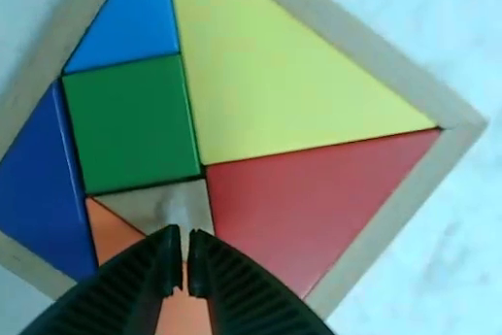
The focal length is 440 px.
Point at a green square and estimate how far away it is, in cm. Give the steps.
Pixel: (128, 108)
Opposite edges: (121, 65), (143, 185)
Size in the image = √((143 − 121)² + (185 − 65)²) = 122 px
Physical size ≈ 3.6 cm
Distance = focal length × physical size / size in the image = 440 × 3.6 / 122 = 13.0 cm
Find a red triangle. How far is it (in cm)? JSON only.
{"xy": [290, 210], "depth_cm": 13.5}
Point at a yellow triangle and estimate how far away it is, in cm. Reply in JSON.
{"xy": [273, 89], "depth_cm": 12.7}
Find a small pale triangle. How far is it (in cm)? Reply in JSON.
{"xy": [154, 208], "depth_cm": 13.7}
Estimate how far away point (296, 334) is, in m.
0.09
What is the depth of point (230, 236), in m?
0.14
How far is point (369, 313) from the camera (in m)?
0.14
